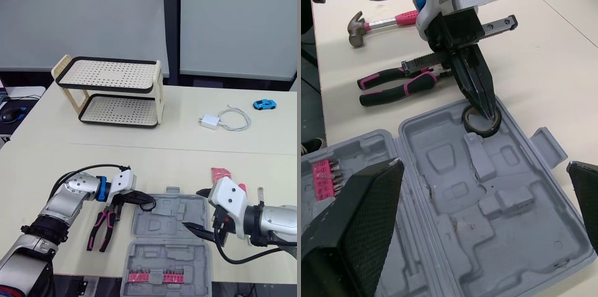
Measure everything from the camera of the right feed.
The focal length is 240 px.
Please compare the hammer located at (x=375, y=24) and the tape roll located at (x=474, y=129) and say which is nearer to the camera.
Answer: tape roll
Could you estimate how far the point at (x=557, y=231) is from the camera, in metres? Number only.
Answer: 0.204
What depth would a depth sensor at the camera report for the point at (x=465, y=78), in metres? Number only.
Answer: 0.244
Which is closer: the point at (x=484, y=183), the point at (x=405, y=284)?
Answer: point at (x=405, y=284)
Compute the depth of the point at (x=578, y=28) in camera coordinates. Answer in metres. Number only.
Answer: 0.369
